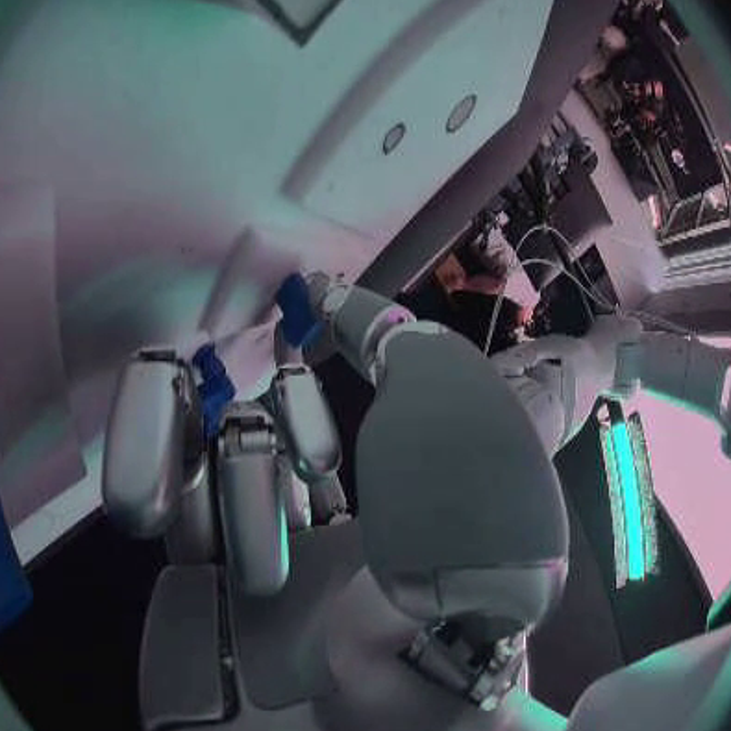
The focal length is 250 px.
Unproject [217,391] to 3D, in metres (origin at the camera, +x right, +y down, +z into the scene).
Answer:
(-0.080, 0.011, 0.120)

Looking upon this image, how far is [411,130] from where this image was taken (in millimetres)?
92

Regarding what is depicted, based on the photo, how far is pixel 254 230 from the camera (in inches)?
3.27

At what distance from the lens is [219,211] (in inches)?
2.56

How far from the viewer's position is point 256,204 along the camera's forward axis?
0.075m

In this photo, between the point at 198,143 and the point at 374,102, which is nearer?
the point at 198,143

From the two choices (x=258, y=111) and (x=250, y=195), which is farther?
(x=250, y=195)

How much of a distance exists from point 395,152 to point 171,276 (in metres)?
0.101

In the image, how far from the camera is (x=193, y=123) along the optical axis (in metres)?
0.038

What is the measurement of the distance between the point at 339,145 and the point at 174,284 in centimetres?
7.0

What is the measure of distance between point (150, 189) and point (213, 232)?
1.10 inches

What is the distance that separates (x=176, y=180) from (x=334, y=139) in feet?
0.170

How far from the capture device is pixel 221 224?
0.070 meters

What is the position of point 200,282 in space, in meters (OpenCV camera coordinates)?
(-0.062, -0.026, 0.081)

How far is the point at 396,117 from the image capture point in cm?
8.0

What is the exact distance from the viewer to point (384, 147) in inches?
3.61

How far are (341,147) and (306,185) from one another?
0.017 metres

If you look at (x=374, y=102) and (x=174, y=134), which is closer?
(x=174, y=134)

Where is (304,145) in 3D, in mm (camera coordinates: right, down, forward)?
(-19, -58, 69)

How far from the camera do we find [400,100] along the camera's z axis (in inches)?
2.90
